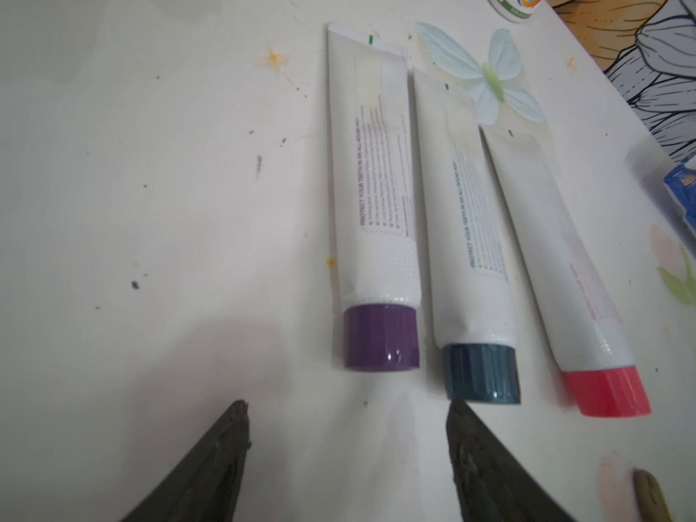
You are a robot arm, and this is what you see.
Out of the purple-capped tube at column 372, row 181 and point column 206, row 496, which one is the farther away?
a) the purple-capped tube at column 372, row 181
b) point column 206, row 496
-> a
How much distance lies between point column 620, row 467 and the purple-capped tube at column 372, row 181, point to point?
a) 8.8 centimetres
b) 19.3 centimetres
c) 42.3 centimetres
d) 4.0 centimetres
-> b
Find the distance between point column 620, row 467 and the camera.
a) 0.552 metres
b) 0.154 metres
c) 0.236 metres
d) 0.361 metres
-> b
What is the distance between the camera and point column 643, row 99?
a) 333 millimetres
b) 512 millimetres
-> a
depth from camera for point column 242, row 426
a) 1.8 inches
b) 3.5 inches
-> b
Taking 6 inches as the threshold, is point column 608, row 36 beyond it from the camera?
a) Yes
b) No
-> a
